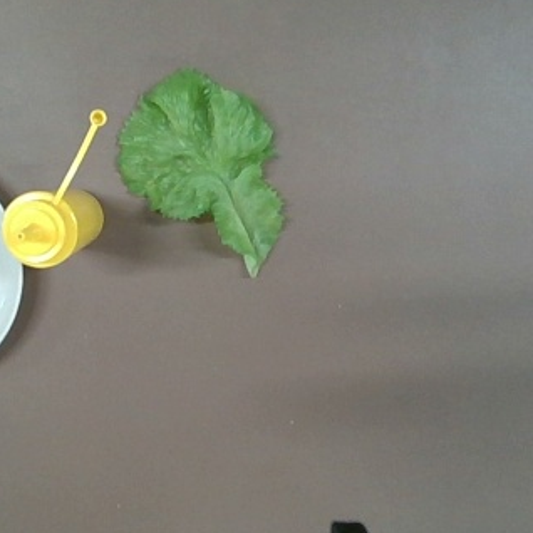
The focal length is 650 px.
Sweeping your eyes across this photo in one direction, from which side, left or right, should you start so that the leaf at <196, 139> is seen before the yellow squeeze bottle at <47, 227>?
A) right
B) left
A
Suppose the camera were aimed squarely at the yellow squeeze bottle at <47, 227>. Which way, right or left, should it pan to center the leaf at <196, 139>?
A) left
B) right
B
